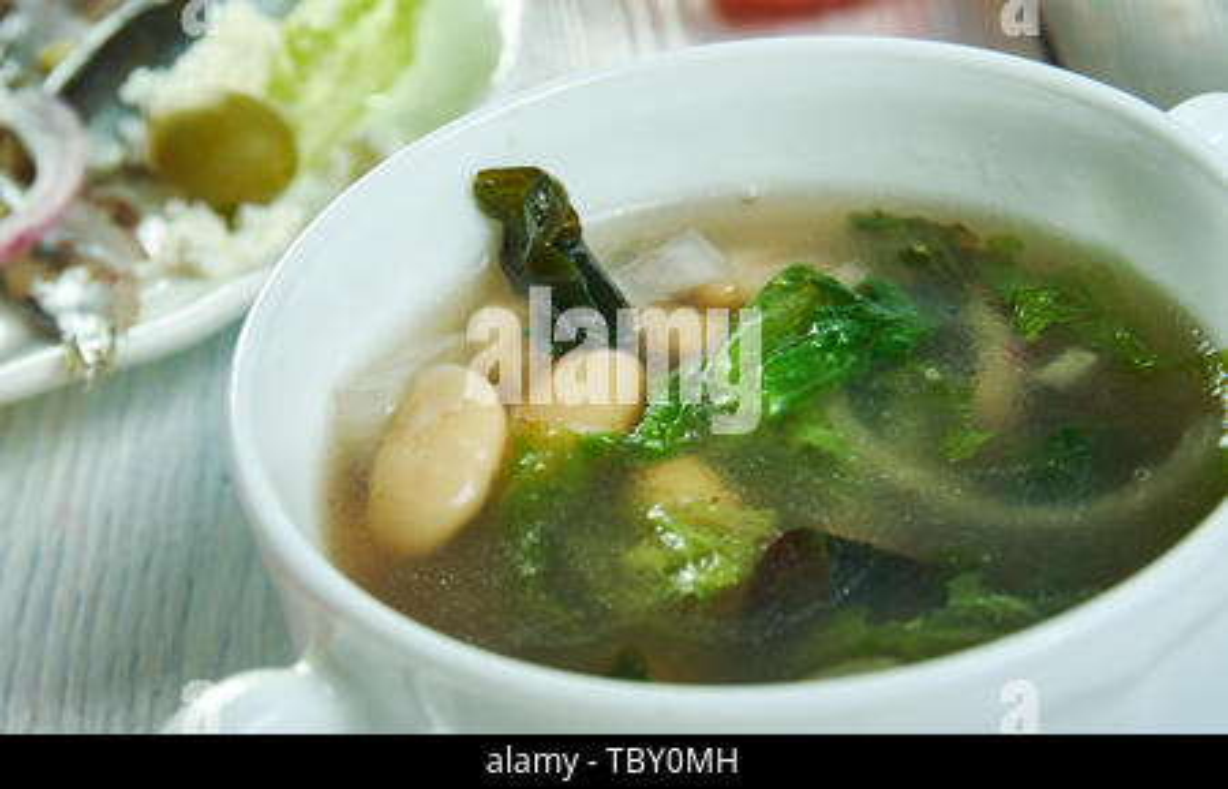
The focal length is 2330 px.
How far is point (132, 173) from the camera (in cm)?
40.9
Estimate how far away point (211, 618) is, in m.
0.291
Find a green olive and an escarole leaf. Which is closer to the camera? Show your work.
Green olive: at (222, 148), depth ≈ 38.9 cm
Escarole leaf: at (798, 348), depth ≈ 26.4 cm
Comparison: 26.4 < 38.9
Closer: escarole leaf
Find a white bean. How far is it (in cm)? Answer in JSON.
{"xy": [437, 460], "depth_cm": 25.1}
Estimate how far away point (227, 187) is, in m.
0.390
